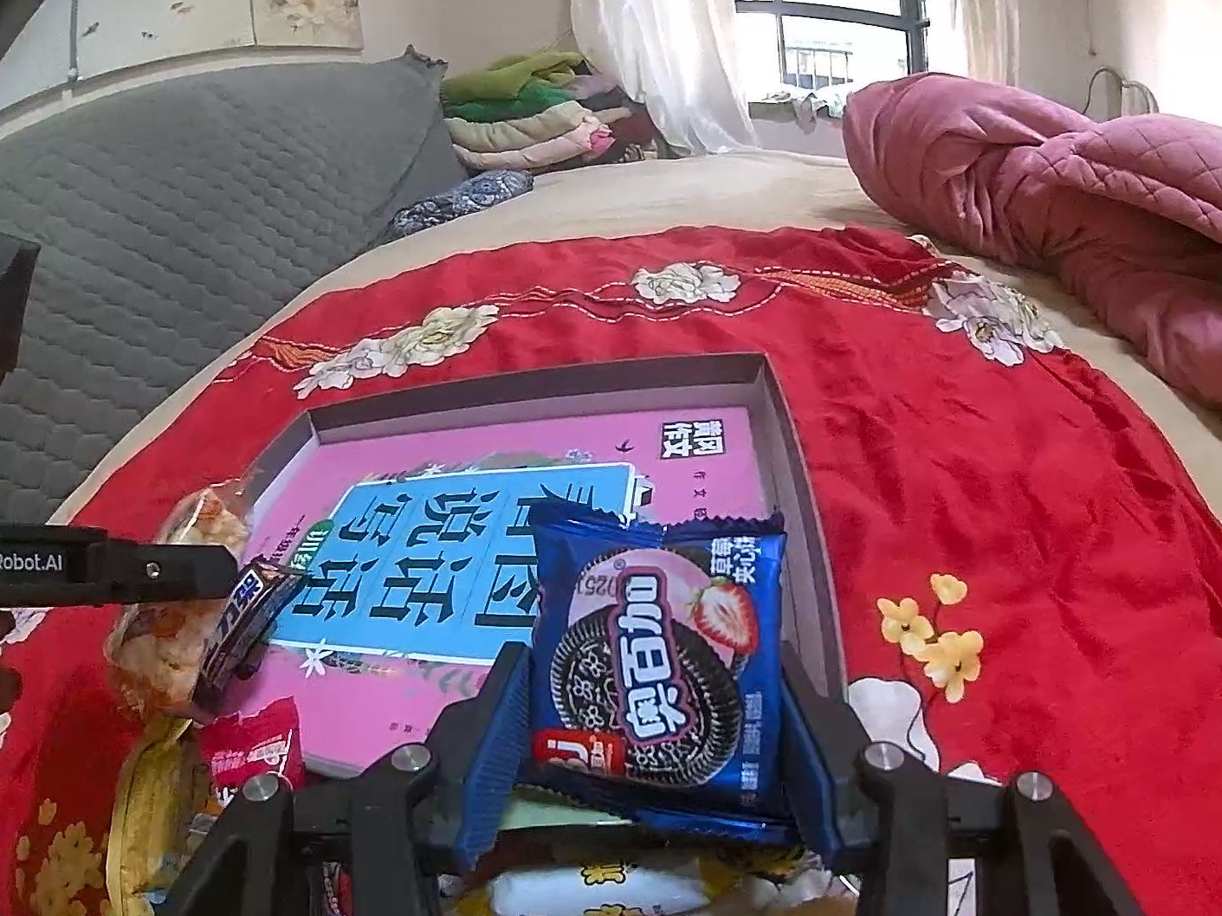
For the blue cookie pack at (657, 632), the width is 5 centimetres.
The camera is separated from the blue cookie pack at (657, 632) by 11 centimetres.
